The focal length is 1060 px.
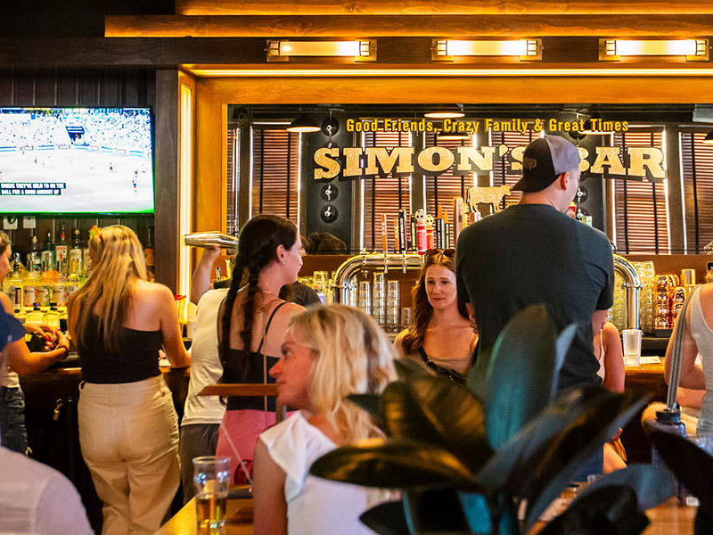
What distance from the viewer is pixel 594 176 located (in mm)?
5876

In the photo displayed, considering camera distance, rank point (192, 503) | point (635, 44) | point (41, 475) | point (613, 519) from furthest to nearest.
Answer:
point (635, 44)
point (192, 503)
point (41, 475)
point (613, 519)

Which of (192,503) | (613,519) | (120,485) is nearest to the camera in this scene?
(613,519)

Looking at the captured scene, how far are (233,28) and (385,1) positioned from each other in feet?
2.76

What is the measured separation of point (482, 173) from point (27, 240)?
2553 mm

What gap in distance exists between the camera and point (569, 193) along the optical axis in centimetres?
286

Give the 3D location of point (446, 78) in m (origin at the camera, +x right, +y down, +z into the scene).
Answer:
(0.51, -1.07, 5.96)

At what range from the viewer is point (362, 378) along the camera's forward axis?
6.90ft

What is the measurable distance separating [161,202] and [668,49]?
2.73 m

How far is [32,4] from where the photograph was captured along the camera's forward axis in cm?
643

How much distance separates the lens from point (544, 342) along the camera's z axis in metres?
0.60

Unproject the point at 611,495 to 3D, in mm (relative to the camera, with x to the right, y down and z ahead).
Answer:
(154, 138, 627)

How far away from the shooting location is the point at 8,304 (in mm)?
4382

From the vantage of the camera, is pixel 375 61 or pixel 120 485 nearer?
pixel 120 485

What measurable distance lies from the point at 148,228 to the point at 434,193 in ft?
5.22

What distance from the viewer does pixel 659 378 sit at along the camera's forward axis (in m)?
4.48

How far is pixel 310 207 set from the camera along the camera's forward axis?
6065 millimetres

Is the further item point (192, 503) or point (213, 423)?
point (213, 423)

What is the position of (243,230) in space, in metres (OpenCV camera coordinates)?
(-0.36, -0.12, 3.51)

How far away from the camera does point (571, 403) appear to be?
58 cm

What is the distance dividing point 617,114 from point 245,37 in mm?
2072

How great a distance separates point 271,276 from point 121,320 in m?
0.76

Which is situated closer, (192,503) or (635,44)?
(192,503)
